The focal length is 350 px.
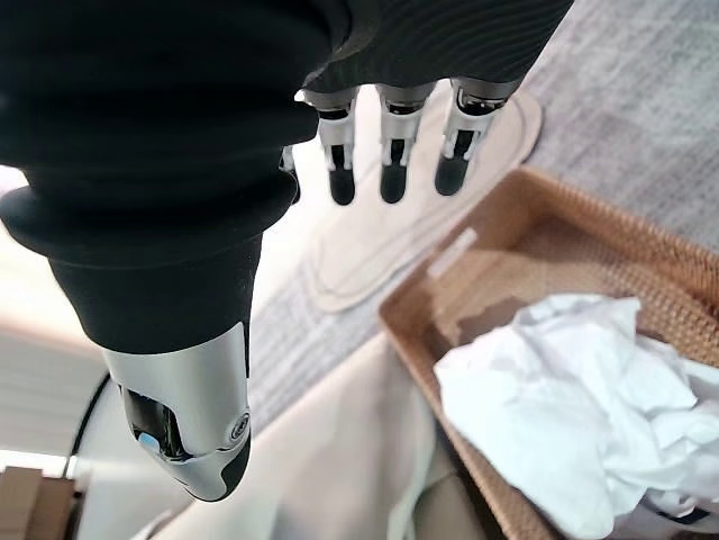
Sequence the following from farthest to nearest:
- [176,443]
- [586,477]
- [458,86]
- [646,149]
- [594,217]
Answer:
[646,149] > [594,217] > [586,477] > [458,86] > [176,443]

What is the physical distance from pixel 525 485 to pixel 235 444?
343 millimetres

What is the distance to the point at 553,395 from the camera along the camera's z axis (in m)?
0.330

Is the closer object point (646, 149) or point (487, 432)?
point (487, 432)

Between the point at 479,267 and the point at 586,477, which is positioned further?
the point at 479,267

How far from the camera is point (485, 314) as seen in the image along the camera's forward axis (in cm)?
51.9

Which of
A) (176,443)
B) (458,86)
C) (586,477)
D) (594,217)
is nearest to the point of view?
(176,443)

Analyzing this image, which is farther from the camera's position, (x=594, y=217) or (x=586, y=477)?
(x=594, y=217)

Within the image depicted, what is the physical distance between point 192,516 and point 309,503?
134 millimetres

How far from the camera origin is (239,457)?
8.6cm

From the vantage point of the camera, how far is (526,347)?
1.183ft

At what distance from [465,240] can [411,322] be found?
145 mm

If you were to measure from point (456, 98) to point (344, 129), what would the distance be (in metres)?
0.042

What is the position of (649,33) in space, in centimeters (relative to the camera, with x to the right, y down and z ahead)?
(58.7, -48.8, 66.5)

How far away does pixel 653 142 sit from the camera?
0.583m

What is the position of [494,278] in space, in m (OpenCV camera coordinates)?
(0.226, -0.012, 0.530)

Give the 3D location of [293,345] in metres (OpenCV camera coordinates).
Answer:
(-0.151, 0.176, 1.046)

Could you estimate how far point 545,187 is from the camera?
0.447 metres

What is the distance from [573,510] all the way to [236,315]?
14.96 inches

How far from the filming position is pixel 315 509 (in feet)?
1.035

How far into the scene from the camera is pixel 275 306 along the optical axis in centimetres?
121.2

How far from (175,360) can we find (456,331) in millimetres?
519

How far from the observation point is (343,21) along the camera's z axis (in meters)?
0.063
